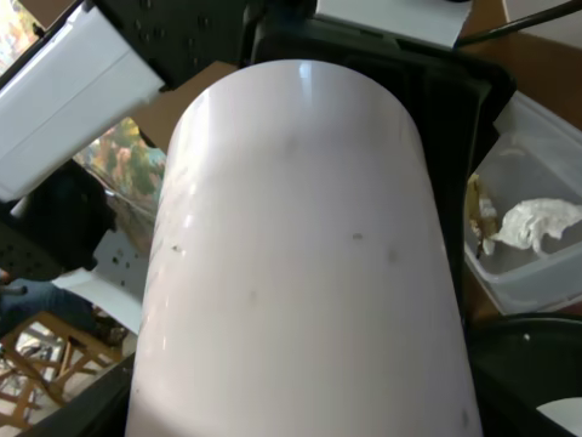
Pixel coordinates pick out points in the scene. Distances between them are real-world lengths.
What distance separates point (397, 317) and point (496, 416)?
42 mm

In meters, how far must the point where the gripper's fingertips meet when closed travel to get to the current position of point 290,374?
0.041

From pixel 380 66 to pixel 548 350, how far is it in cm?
44.4

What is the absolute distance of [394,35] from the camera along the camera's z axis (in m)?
0.140

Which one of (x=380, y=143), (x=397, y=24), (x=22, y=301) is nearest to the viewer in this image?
(x=380, y=143)

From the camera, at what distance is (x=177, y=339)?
6.4 centimetres

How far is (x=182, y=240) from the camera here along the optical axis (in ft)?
0.239

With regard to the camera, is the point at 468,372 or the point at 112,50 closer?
the point at 468,372

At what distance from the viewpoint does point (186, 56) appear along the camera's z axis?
0.669ft

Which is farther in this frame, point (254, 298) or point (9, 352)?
point (9, 352)

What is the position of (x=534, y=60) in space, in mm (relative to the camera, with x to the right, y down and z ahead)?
(493, -321, 777)

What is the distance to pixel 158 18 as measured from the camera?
0.191 m

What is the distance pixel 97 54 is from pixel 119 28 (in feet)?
0.073

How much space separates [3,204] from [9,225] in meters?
0.016

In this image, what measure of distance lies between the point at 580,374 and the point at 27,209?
0.538 meters

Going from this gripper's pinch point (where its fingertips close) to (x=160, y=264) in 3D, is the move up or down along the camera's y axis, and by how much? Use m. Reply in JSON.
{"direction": "up", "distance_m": 0.026}

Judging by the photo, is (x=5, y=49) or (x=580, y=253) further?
(x=5, y=49)

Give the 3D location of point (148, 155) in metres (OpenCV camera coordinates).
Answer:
(-0.980, -0.431, 2.734)

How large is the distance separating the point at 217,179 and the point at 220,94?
2.7 cm

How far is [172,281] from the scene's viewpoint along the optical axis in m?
0.071

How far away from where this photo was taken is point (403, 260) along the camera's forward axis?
0.234 feet

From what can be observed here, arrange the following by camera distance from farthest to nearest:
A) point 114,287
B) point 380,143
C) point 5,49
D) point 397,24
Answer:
point 5,49 → point 114,287 → point 397,24 → point 380,143

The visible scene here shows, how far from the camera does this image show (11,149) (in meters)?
0.269

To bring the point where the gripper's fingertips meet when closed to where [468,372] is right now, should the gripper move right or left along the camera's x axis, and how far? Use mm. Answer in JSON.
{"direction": "right", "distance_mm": 30}

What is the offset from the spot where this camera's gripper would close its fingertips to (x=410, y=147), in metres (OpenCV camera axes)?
(0.027, -0.052, 0.000)

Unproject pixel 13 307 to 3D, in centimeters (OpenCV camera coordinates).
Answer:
(-104.8, 33.8, 150.5)

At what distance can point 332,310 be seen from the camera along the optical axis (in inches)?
2.38
